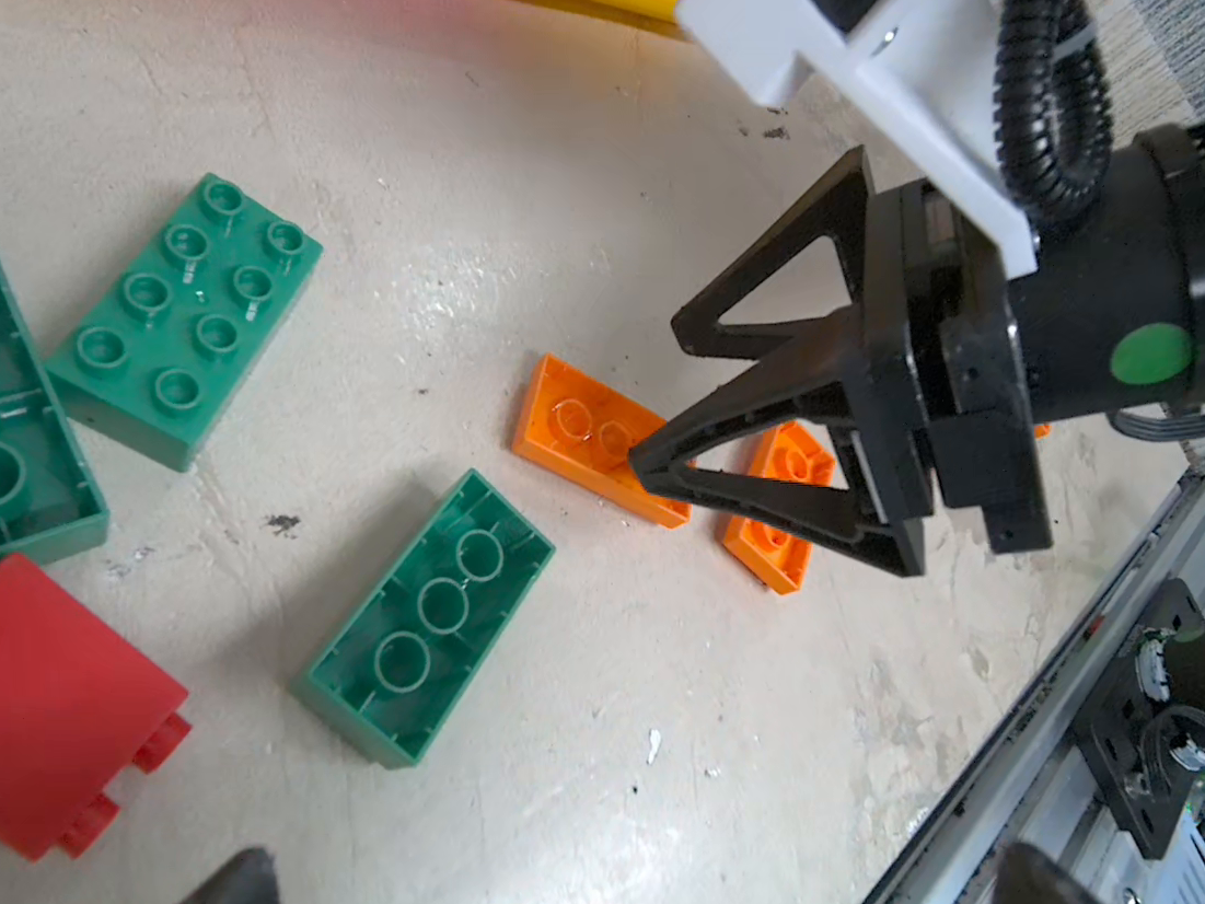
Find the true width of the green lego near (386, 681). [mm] 31
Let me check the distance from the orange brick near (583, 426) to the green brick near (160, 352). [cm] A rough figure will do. 12
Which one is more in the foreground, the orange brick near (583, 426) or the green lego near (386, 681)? green lego
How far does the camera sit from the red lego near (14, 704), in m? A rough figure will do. 0.13
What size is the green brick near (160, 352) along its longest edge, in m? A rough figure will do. 0.07
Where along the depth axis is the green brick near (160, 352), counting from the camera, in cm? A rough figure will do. 17
